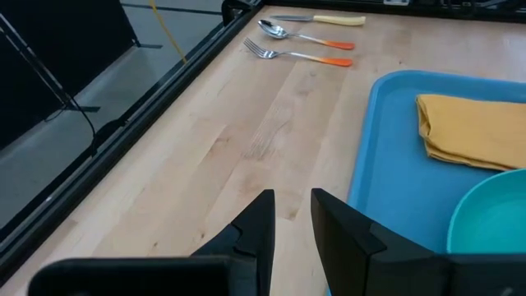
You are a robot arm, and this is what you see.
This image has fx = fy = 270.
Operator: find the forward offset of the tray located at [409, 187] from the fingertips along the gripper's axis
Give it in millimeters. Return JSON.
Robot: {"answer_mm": 175}
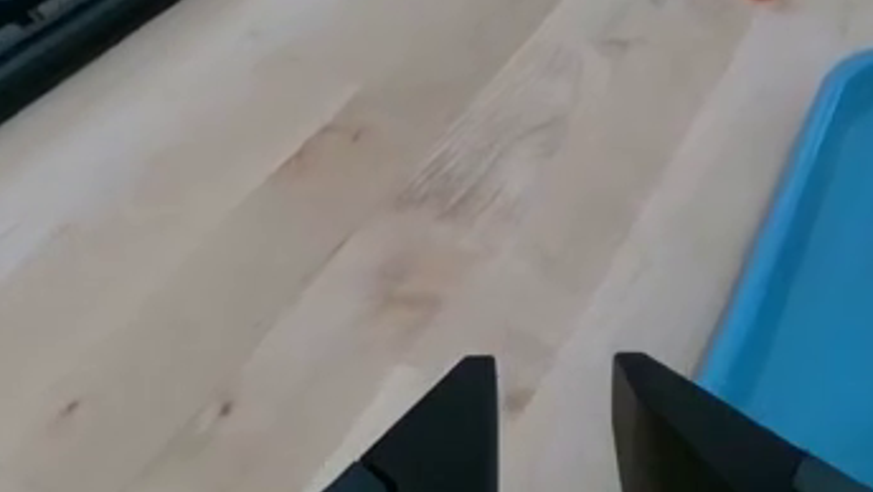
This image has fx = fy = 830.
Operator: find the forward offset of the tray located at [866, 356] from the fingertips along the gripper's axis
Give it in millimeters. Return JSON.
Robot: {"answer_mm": 189}
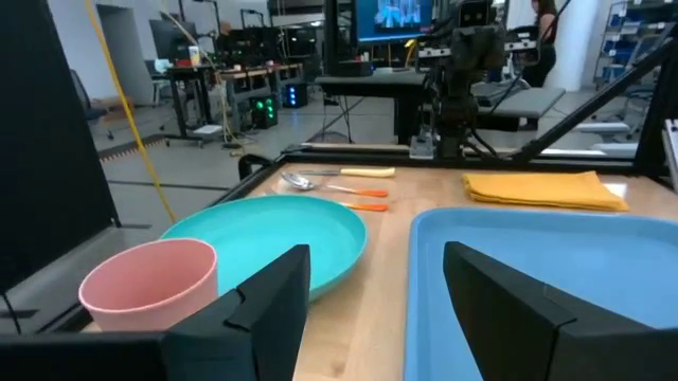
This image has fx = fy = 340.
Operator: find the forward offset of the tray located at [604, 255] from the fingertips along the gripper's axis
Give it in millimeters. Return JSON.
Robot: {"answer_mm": 262}
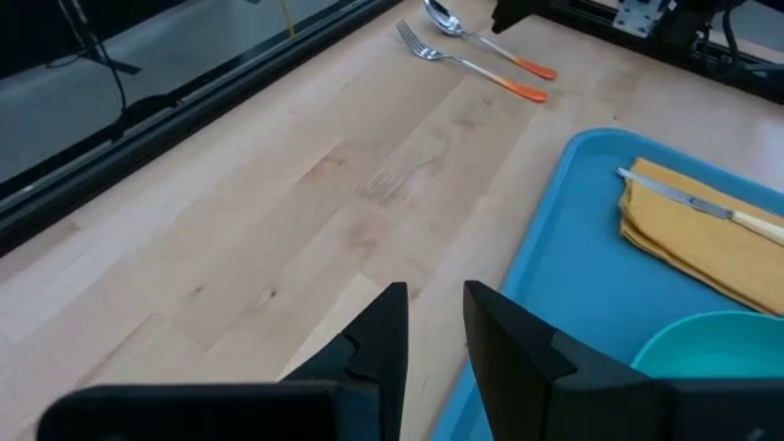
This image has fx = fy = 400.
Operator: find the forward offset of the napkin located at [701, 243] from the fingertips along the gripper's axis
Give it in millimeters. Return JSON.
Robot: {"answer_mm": 222}
